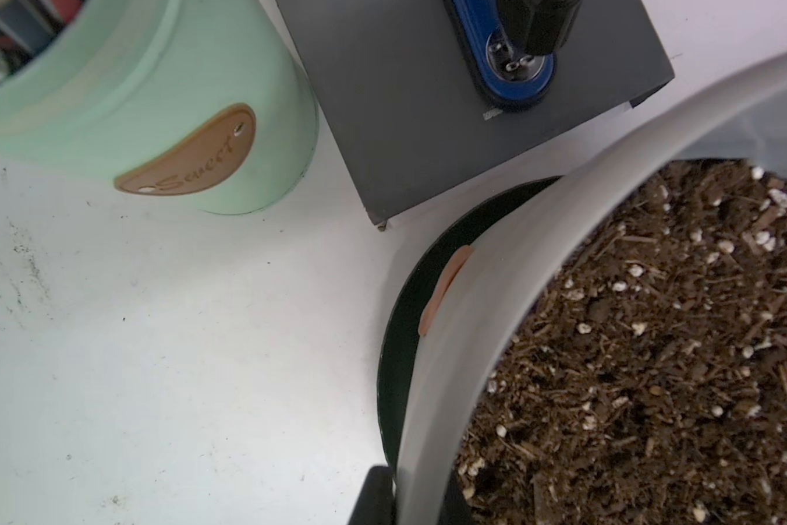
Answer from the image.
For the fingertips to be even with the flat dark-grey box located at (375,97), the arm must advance 15.0 centimetres.
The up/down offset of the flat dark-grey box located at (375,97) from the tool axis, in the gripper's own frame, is 6.8 centimetres up.
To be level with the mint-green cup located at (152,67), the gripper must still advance 5.5 centimetres.
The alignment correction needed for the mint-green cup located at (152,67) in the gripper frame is 7.1 centimetres left and 8.4 centimetres up.
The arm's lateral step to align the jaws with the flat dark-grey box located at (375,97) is 1.9 centimetres left.
